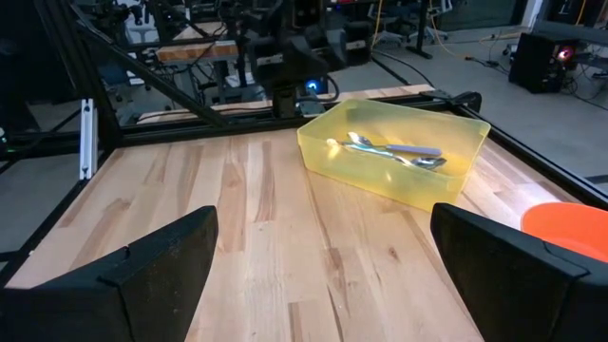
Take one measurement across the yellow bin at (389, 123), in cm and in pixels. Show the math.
Actual size ~ 27.7 cm
Edge pixels: (298, 134), (470, 168)
Size in the image = sqrt((470 - 298)**2 + (168 - 134)**2) = 175 px
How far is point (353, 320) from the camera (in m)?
0.294
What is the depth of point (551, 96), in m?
2.907
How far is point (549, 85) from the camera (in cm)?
293.9
